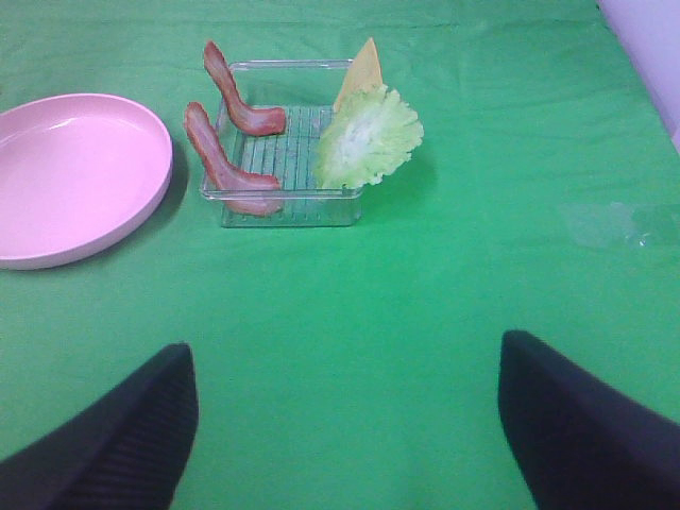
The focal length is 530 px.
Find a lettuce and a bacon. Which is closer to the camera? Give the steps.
Lettuce: at (372, 137), depth ~ 44.9 cm
Bacon: at (253, 121), depth ~ 53.3 cm
Compare the depths: 44.9 < 53.3
Closer to the camera: lettuce
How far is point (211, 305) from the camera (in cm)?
40.9
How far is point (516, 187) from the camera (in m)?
0.486
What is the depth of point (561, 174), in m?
0.496
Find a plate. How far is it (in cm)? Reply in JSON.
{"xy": [86, 158], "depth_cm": 50.7}
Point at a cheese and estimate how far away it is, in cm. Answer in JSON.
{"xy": [364, 74], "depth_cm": 49.2}
